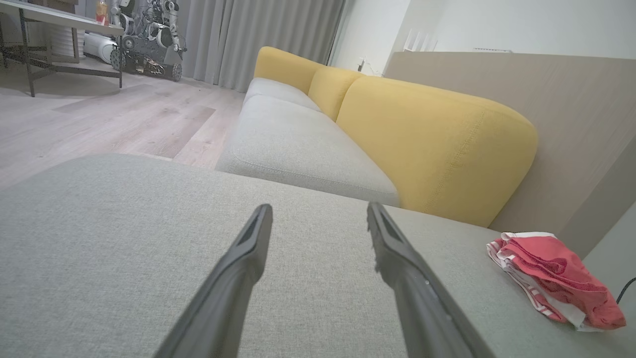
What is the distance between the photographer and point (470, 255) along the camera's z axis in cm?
42.8

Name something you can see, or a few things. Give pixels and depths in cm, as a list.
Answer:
- garment (556, 270): 35.0 cm

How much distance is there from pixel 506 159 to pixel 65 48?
3.52 metres

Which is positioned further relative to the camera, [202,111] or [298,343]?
[202,111]

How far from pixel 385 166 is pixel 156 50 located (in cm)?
310.1

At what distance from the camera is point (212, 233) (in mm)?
292

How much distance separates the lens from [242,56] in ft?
10.95

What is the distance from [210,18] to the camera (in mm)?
3050

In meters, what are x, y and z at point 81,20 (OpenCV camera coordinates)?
(-1.429, -1.023, 1.359)

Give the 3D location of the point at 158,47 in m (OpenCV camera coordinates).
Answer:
(-1.822, -1.627, 2.685)

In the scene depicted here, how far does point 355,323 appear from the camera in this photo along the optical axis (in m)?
0.24

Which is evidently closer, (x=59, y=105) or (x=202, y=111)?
(x=59, y=105)

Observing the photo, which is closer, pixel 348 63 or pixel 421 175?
pixel 421 175

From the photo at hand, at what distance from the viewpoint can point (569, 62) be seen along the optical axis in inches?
27.28

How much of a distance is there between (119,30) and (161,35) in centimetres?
133.6

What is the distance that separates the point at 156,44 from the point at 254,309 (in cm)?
349.6

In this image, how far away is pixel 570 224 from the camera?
0.64 meters

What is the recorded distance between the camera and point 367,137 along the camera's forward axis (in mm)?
1168
